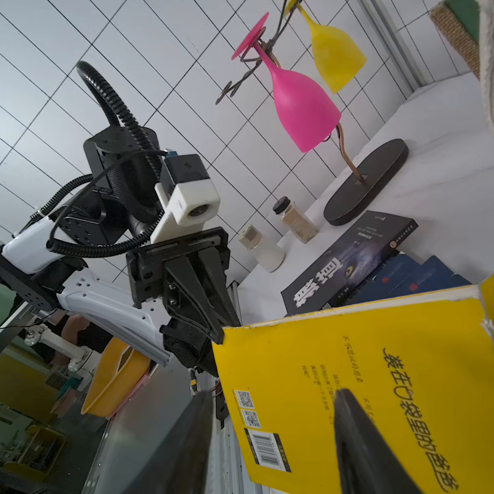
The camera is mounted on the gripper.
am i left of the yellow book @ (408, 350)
yes

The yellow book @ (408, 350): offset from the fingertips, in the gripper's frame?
right 7.1 cm / down 2.4 cm / forward 4.6 cm

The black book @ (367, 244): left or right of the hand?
right

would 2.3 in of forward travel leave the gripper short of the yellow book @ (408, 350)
no

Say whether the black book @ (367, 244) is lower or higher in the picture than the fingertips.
higher

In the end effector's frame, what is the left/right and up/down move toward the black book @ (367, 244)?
right 13.3 cm / down 8.7 cm

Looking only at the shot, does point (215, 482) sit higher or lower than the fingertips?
lower

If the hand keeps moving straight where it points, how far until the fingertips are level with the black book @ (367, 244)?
29.6 cm

